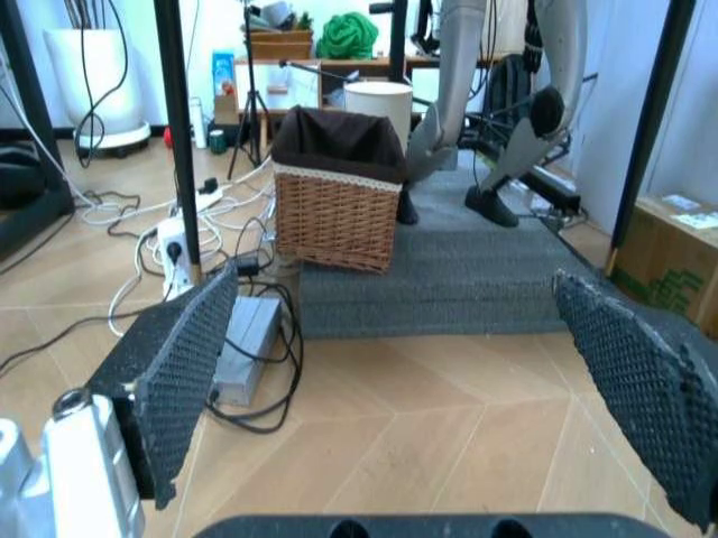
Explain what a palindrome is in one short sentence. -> A palindrome is a word or phrase that reads the same forwards and backwards.
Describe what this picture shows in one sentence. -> A gripper's two padded fingers frame a cluttered room with a cloth-lined basket on a grey carpeted platform, a robot's legs behind it, and cables and a power strip on the floor.
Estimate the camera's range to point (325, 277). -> approx. 0.907m
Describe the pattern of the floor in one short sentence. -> The floor has light wood-coloured planks laid in a chevron pattern.
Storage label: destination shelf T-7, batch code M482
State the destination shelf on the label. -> Shelf T-7
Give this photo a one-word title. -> Workshop
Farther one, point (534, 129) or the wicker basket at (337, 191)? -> point (534, 129)
